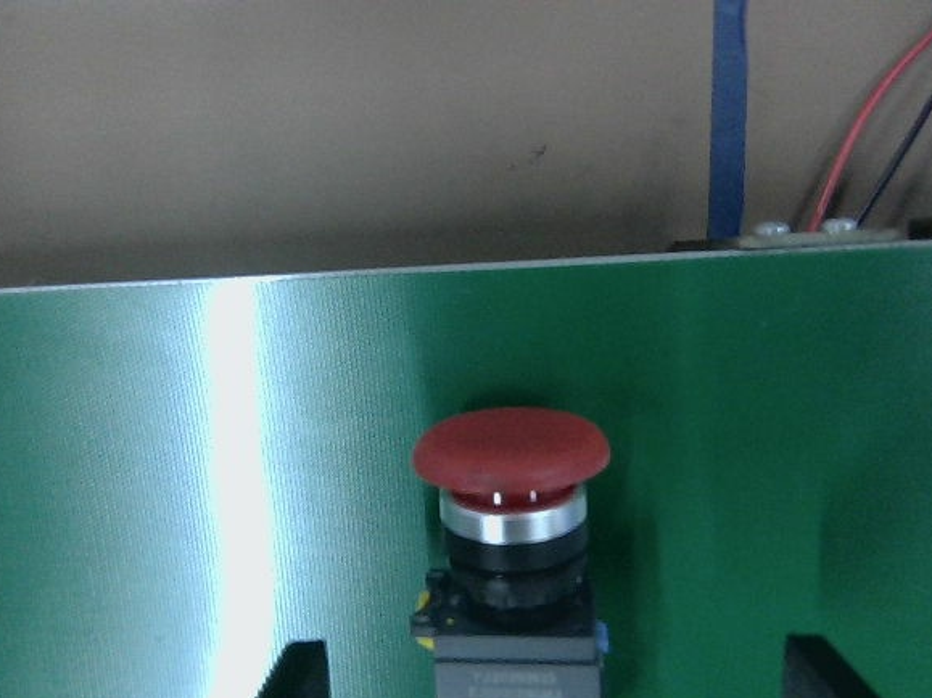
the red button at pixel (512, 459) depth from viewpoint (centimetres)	14.2
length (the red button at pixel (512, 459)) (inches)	1.5
